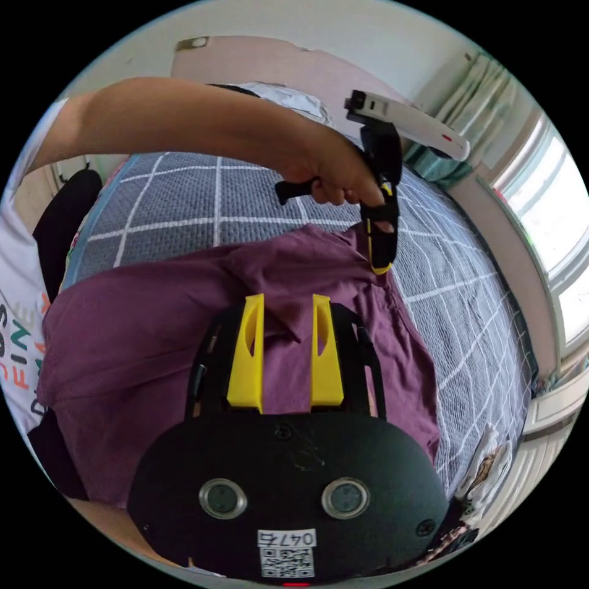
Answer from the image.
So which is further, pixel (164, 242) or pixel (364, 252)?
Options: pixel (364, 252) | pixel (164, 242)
pixel (364, 252)
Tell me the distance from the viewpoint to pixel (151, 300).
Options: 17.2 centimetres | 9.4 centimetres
17.2 centimetres
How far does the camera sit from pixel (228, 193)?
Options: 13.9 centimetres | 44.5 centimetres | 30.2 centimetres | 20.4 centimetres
30.2 centimetres
